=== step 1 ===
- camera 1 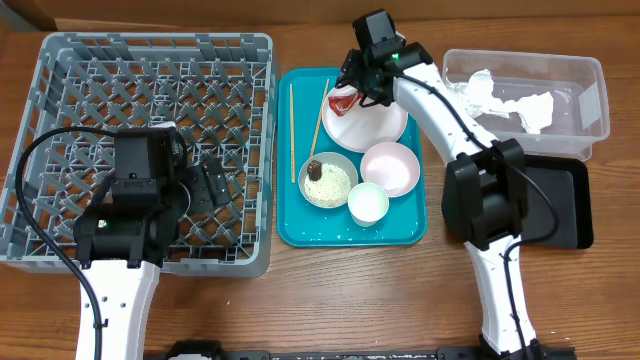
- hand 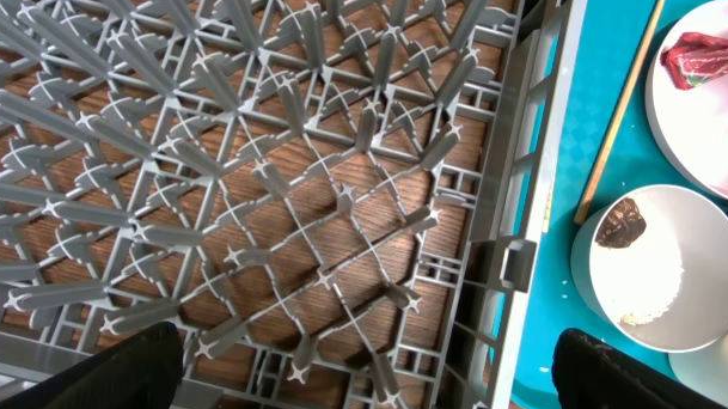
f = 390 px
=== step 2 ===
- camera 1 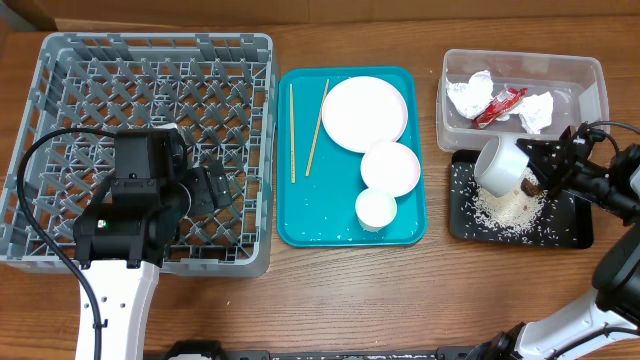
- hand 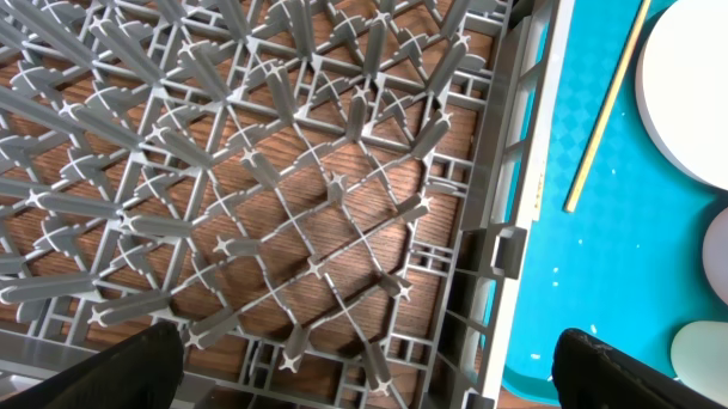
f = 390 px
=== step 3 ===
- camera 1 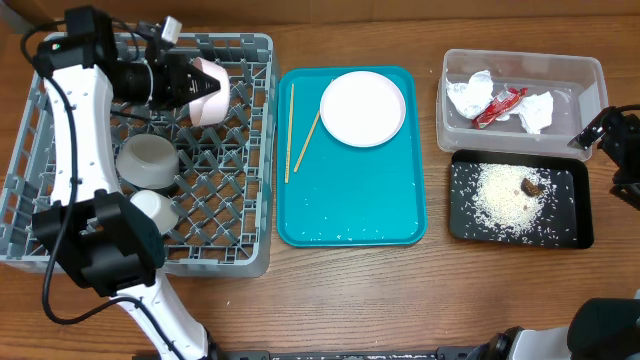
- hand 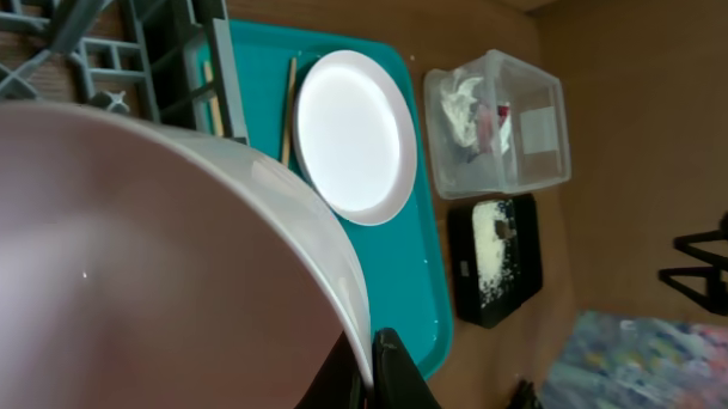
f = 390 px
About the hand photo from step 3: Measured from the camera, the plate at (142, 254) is 5.4 inches away.
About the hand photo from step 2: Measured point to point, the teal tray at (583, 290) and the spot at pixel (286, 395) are 9.9 inches apart.
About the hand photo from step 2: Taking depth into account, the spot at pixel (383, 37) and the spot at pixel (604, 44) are 9.0 inches apart.
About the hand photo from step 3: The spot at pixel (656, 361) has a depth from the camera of 37.8 inches.
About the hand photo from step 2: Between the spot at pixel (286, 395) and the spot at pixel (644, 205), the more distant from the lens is the spot at pixel (644, 205).
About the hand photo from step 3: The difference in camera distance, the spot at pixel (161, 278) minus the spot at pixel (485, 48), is -23.0 inches.
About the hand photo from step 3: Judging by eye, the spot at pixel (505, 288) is 27.6 inches from the camera.
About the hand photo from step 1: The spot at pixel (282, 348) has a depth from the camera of 11.4 inches.
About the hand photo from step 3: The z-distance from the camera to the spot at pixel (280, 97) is 14.1 inches.
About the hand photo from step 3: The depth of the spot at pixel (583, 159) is 38.0 inches.
